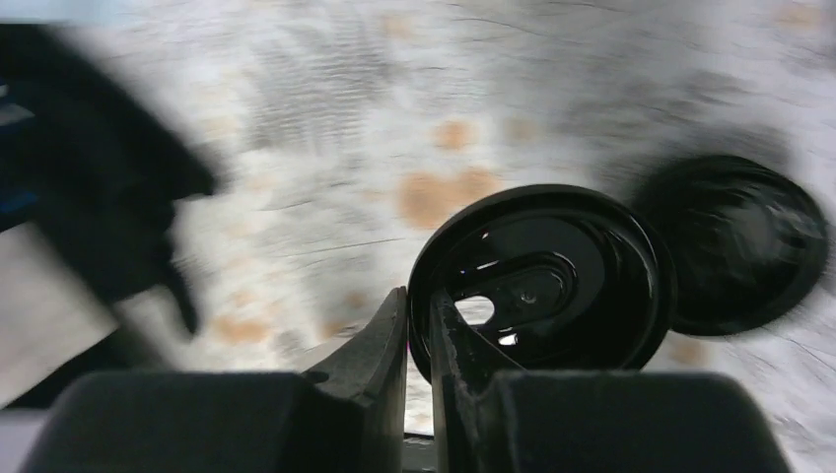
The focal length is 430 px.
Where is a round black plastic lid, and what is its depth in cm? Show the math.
Location: (738, 222)
Edges: (710, 156), (765, 324)
Apparent size = √((765 − 710)² + (324 − 156)²) = 177 px
Actual size ≈ 8.4 cm
Distance from the camera = focal length × actual size / apparent size = 430 × 8.4 / 177 = 20.4 cm
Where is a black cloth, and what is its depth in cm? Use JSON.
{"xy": [94, 158], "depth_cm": 37.2}
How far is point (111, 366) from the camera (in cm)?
48.1
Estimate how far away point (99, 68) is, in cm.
37.2
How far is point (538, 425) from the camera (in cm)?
3.2
